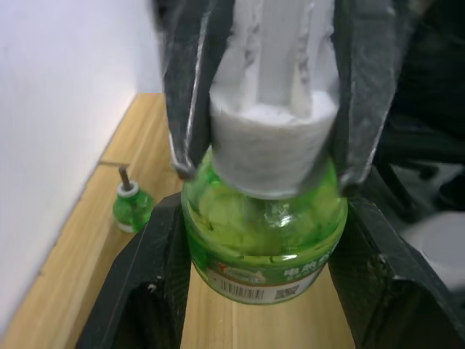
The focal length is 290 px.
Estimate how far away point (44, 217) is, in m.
0.29
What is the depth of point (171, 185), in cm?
37.3
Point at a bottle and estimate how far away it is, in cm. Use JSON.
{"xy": [260, 251], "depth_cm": 6.1}
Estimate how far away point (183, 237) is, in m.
0.07
